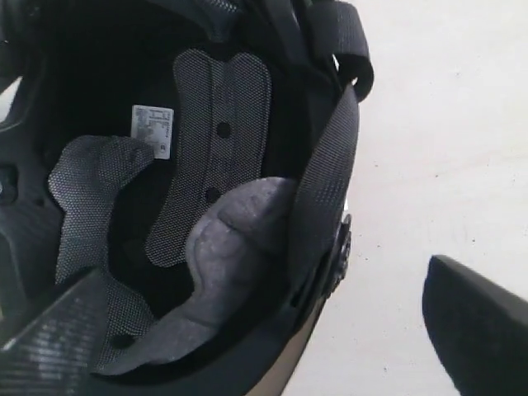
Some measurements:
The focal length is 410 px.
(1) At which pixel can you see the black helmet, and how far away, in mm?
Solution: (238, 231), 173 mm
